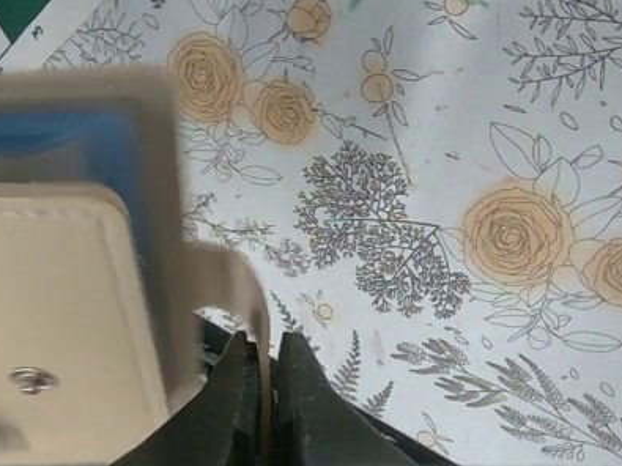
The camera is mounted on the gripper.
Input: Give me the range from the camera to the spot at [465, 216]. [metres] Answer in a sentence.
Output: In camera coordinates, the spot at [465, 216] has a depth of 0.27 m.
Input: How far away from the viewer does the spot at [51, 32] sit? [metres] Answer in a sentence.
Output: The spot at [51, 32] has a depth from the camera of 0.33 m.
Input: Tell me the distance from the viewpoint to the spot at [599, 161]. [metres] Answer in a sentence.
Output: Along the camera's viewing axis, the spot at [599, 161] is 0.24 m out.
Input: Work out how far the spot at [545, 170] is from the camera's viewpoint. [metres] Answer in a sentence.
Output: The camera is separated from the spot at [545, 170] by 0.25 m.
Input: Which object has the greater depth, the spot at [30, 310] or the spot at [367, 216]? Answer in a sentence.
Output: As for the spot at [30, 310] and the spot at [367, 216], the farther away is the spot at [367, 216].
Input: Range to the spot at [544, 96]? [metres] Answer in a sentence.
Output: The spot at [544, 96] is at a depth of 0.24 m.
Input: Distance of the spot at [30, 310] relative to the spot at [367, 216]? [metres] Answer in a sentence.
Output: The distance of the spot at [367, 216] from the spot at [30, 310] is about 0.19 m.
